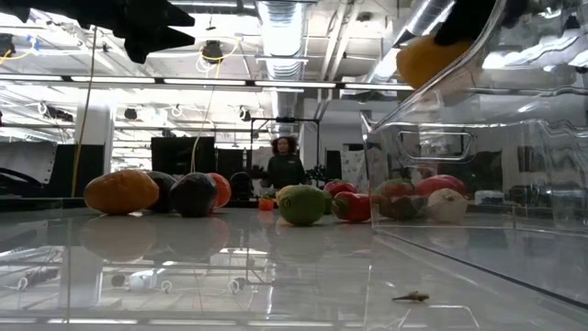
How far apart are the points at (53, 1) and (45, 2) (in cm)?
1.1
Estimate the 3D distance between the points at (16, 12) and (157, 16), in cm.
16.7
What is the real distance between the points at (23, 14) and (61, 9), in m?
0.05
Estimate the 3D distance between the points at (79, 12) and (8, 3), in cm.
7.2
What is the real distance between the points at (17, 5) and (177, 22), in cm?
18.6
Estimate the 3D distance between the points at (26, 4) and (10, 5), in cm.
2.4
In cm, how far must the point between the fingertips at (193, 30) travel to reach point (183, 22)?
3.3
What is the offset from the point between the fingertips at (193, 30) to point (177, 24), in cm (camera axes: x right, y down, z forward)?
-1.0, 0.6, -3.2
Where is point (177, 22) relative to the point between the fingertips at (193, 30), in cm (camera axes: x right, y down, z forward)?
-0.9, 0.5, -3.7
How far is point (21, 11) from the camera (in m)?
0.38
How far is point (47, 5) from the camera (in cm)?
38.0
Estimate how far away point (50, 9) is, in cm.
38.6
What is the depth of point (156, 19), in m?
0.39
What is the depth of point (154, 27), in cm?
45.3
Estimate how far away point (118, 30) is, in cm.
41.5
